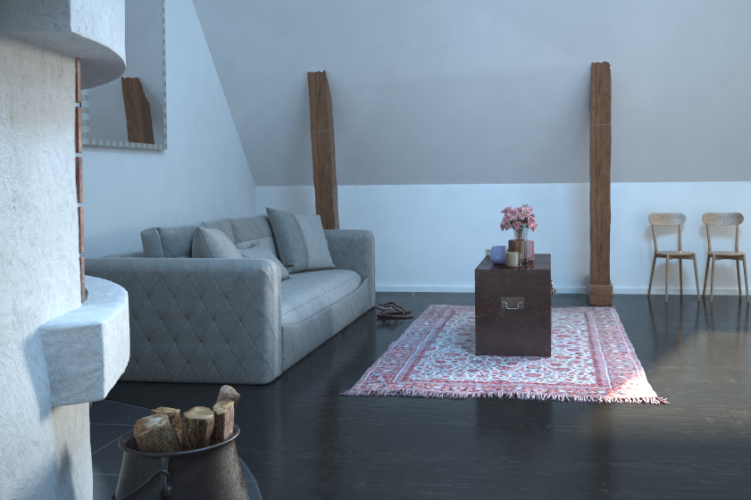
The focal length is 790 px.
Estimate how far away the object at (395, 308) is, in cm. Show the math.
Edge pixels: (376, 311), (410, 311)
True size ≈ 25.7 cm
Size in pixels = 410 − 376 = 34 px
Distance = focal length × true size ÷ size in pixels = 790 × 25.7 ÷ 34 = 597.1 cm
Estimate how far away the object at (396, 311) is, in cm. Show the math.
Edge pixels: (376, 311), (410, 311)
True size ≈ 25.1 cm
Size in pixels = 410 − 376 = 34 px
Distance = focal length × true size ÷ size in pixels = 790 × 25.1 ÷ 34 = 583.2 cm
